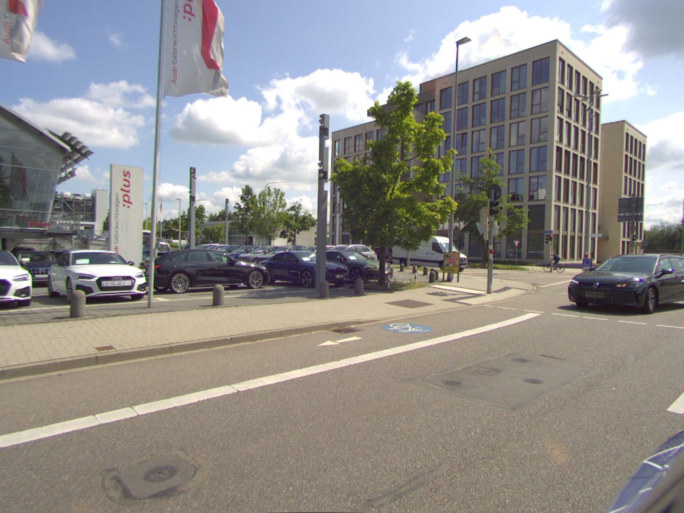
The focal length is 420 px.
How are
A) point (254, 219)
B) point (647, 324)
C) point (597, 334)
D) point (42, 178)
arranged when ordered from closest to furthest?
1. point (597, 334)
2. point (647, 324)
3. point (42, 178)
4. point (254, 219)

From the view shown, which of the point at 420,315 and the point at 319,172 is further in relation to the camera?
the point at 319,172

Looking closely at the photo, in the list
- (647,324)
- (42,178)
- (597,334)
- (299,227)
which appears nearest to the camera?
(597,334)

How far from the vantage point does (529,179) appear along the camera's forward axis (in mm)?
54956

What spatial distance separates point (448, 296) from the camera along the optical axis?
1340cm

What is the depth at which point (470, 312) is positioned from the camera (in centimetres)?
1047

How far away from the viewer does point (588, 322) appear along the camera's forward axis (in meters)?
9.24

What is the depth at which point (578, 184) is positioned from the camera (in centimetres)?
5864

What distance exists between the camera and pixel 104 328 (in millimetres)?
6824

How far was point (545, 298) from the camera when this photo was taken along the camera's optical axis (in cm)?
1403

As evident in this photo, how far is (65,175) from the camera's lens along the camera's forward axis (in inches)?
1028

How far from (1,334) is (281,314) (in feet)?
15.5

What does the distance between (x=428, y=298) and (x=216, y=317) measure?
6.63m

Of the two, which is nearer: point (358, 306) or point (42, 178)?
point (358, 306)

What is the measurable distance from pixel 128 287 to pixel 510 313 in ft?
31.7

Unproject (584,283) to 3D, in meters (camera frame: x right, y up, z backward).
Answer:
(6.50, -0.69, -11.88)

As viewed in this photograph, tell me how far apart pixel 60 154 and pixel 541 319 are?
83.8 ft

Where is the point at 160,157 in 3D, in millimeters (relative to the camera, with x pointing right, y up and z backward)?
(-4115, 2147, -9323)

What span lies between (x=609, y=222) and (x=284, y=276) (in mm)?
74436

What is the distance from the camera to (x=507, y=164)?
57.0 meters

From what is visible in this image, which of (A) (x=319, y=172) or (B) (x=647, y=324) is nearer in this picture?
(B) (x=647, y=324)

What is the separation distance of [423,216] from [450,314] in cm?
517

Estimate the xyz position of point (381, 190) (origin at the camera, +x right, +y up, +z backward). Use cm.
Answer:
(126, 208, -1396)
